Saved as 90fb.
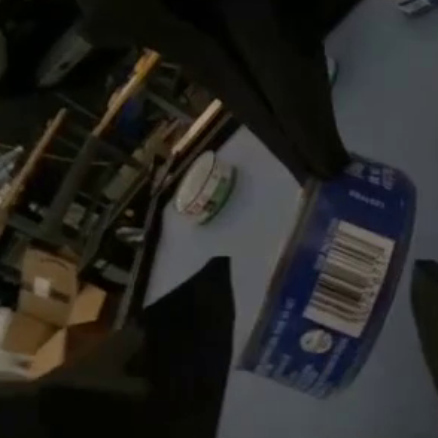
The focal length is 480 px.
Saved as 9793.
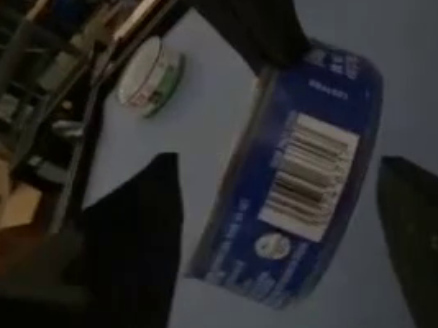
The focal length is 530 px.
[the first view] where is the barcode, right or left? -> right
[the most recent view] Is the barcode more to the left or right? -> right
